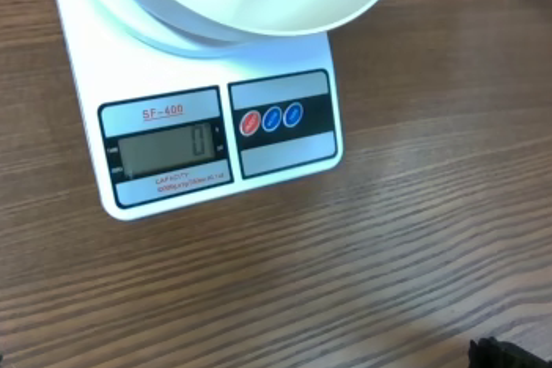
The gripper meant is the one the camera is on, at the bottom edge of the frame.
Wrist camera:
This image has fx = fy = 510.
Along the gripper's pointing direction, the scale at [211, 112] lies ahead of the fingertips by 7.9 inches.
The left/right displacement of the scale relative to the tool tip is 0.8 inches to the left.
